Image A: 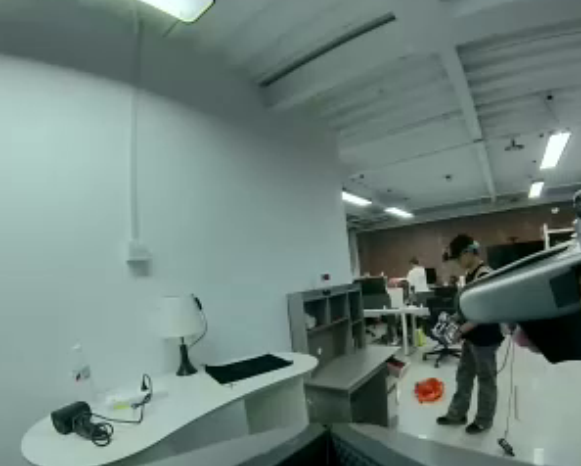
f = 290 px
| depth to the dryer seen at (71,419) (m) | 0.68 |
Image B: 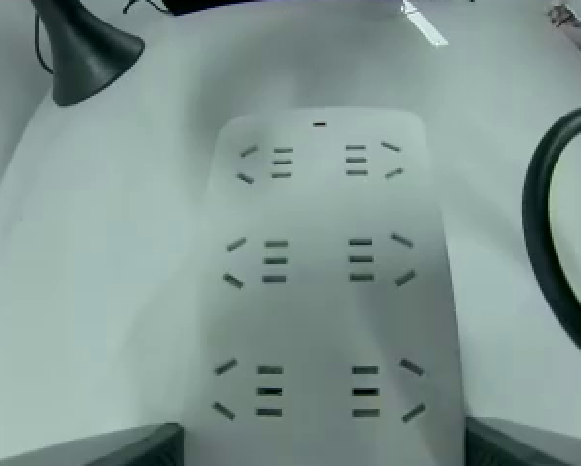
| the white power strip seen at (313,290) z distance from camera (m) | 0.09 |
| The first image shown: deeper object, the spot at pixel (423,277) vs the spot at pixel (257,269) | spot at pixel (423,277) |
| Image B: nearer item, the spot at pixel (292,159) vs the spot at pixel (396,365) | spot at pixel (396,365) |
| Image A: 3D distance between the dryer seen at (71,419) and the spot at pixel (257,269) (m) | 1.30 |
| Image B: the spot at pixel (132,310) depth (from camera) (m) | 0.13 |
